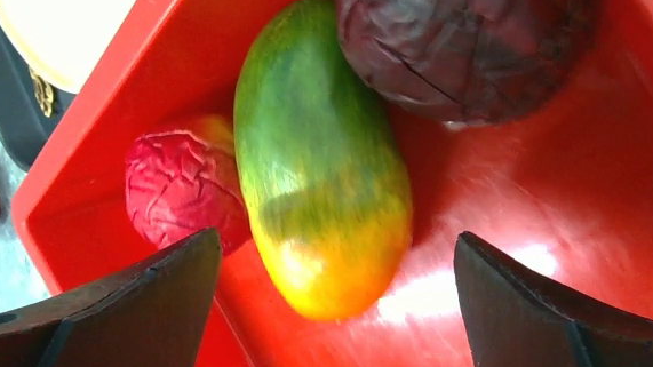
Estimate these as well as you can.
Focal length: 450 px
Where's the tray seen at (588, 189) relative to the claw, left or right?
right
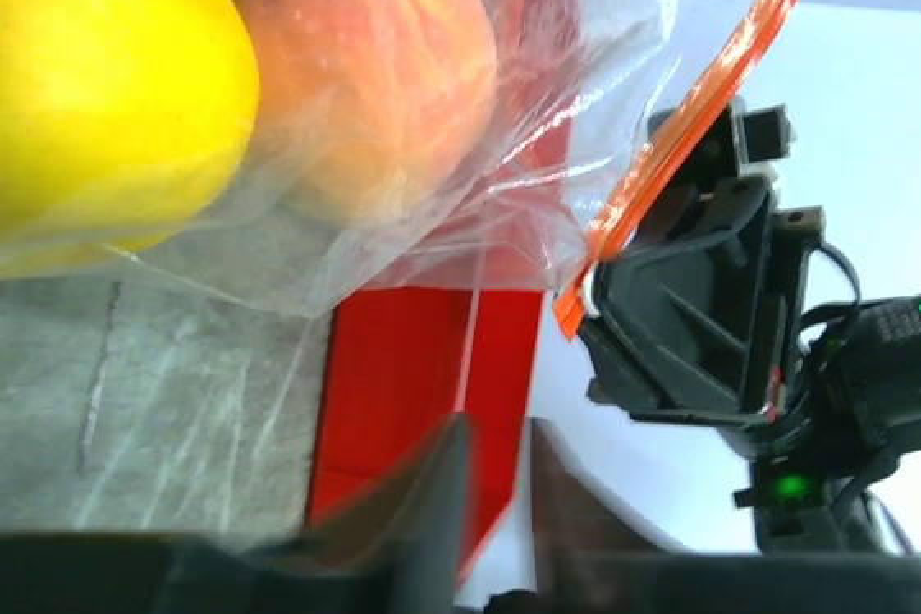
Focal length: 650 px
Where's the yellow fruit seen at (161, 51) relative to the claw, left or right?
left
